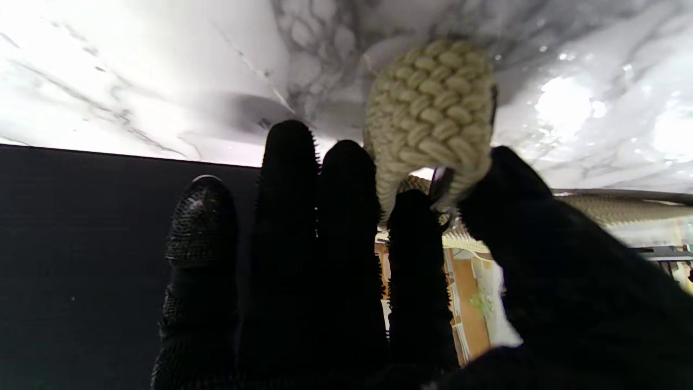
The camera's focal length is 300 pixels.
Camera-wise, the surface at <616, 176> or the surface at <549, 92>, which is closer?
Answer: The surface at <549, 92>
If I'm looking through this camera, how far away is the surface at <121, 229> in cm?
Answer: 14.0 cm
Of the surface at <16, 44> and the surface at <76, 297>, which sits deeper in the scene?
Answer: The surface at <76, 297>
